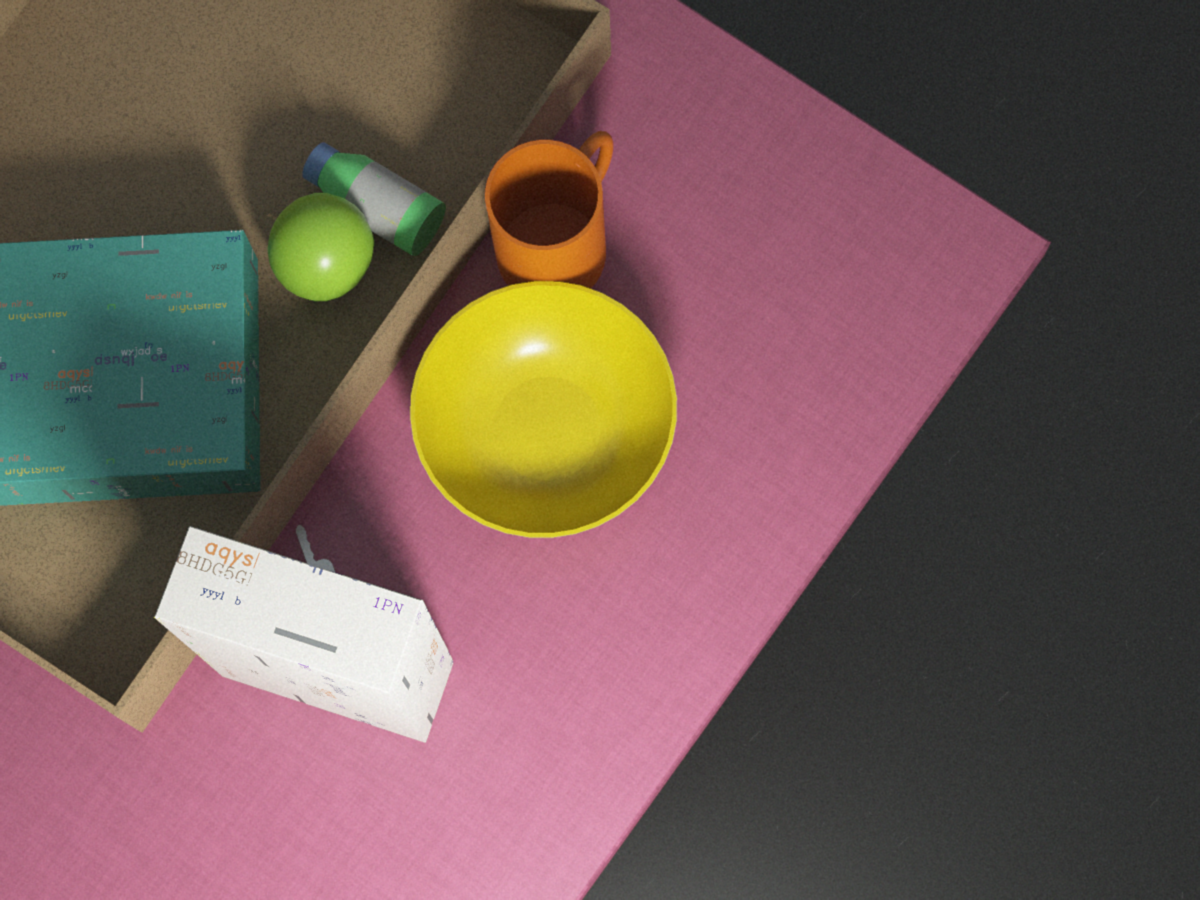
[request] the box @ (307, 633) vs the bottle @ (378, 196), which is further away
[reply] bottle
[request] The bowl @ (543, 409) or the spot at pixel (857, 45), farther from camera?
[reply] spot at pixel (857, 45)
[request] What is the depth value of the mug @ (550, 211)? I need it in m. Digits only.
[reply] 1.61
[request] From where this photo was taken, how far away is the spot at pixel (315, 467)? I need it in m. Digits only.
[reply] 1.55
